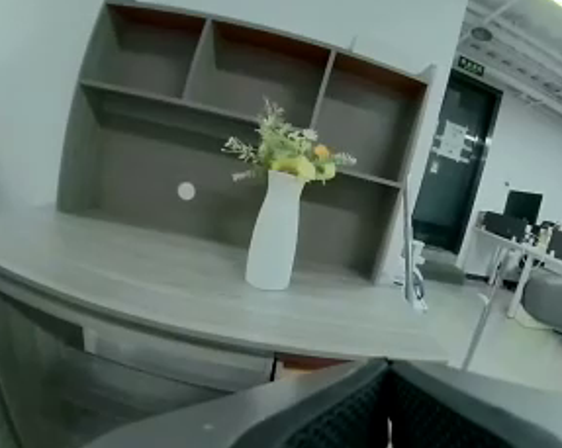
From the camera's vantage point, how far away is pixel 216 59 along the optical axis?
2.517 feet

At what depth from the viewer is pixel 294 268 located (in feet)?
2.535

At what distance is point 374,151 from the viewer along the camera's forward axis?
787 mm

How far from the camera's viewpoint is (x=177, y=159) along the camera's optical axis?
0.855 meters

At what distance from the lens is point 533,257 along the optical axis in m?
2.039

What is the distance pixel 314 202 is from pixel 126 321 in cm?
54.2

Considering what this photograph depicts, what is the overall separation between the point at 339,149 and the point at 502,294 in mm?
3560

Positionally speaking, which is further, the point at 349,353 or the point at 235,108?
the point at 235,108

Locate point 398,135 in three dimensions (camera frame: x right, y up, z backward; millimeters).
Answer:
(321, 254, -766)

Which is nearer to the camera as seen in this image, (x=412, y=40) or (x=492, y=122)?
(x=412, y=40)

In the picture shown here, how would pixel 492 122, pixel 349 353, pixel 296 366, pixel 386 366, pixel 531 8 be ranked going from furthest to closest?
pixel 492 122
pixel 531 8
pixel 296 366
pixel 349 353
pixel 386 366

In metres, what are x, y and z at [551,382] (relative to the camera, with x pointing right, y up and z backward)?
(1.754, -1.159, -1.327)

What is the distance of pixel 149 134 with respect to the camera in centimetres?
84.7

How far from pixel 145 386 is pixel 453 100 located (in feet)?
12.760

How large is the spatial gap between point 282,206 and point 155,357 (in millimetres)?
573

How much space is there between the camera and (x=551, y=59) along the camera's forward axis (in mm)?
1912

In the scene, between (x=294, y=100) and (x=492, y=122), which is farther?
(x=492, y=122)

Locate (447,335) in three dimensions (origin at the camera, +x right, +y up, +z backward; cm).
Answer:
(119.8, -86.9, -189.6)

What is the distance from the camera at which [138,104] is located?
816 mm

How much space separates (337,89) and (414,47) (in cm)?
27.2

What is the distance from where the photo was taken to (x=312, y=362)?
20.59 inches

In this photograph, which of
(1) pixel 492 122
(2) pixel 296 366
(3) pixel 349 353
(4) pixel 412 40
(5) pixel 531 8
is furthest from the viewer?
(1) pixel 492 122

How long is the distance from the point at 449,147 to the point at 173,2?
11.124ft
